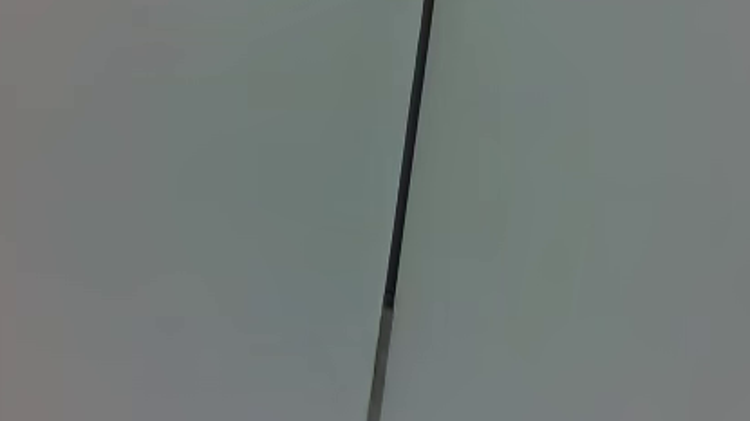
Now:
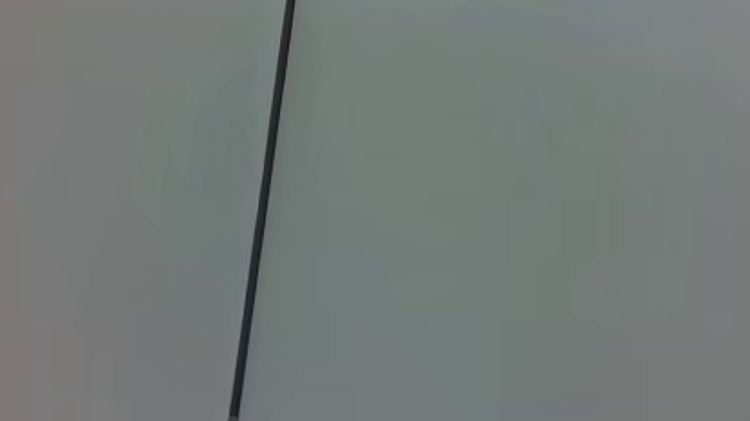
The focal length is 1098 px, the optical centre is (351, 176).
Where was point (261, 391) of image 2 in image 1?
[418, 272]
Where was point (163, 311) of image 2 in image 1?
[311, 185]
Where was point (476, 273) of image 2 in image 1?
[662, 145]
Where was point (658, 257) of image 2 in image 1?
out of view
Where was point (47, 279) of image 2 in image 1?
[188, 148]
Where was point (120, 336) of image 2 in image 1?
[266, 211]
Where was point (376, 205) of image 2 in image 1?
[548, 68]
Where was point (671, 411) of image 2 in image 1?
out of view
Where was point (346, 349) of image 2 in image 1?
[512, 229]
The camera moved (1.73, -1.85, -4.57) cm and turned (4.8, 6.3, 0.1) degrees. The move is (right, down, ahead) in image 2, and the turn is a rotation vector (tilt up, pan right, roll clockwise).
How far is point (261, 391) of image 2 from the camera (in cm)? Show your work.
In image 1: (418, 272)
Lens distortion: small
Corrected for the turn = (418, 272) rotated by (-4.8, -6.3, -0.1) degrees = (297, 366)
Disparity in x = 297 - 261 = 36 px
Pixels from centre = 297 - 351 = -54 px
Depth = (focal length * move right - pixels from centre * move ahead) / disparity = (1098 * 1.73 - (-54) * (-4.57)) / 36 = (1899.54 - 246.78) / 36 = 1652.76 / 36 = 45.9 cm
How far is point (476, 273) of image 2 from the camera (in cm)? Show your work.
In image 1: (662, 145)
Lens distortion: small
Corrected for the turn = (662, 145) rotated by (-4.8, -6.3, -0.1) degrees = (535, 236)
Disparity in x = 535 - 476 = 59 px
Pixels from centre = 535 - 351 = 184 px
Depth = (focal length * move right - pixels from centre * move ahead) / disparity = (1098 * 1.73 - 184 * (-4.57)) / 59 = (1899.54 - (-840.88)) / 59 = 2740.42 / 59 = 46.4 cm
